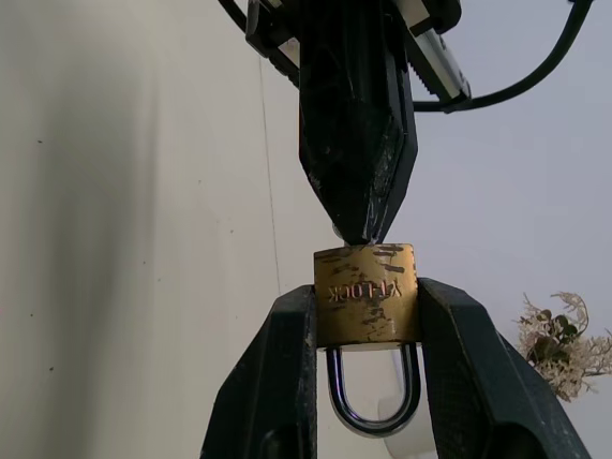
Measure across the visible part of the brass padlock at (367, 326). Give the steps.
Actual span ≈ 4.3 cm
Edge pixels: (364, 246), (372, 436)
Apparent span = √((372 − 364)² + (436 − 246)²) = 190 px
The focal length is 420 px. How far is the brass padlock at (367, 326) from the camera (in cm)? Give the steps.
Depth = focal length × actual span / apparent span = 420 × 4.3 / 190 = 9.5 cm
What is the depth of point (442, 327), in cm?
8.0
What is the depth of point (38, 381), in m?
0.151
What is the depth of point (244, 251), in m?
0.322
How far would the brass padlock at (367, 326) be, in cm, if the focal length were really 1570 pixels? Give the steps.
Depth = focal length × actual span / apparent span = 1570 × 4.3 / 190 = 35.5 cm
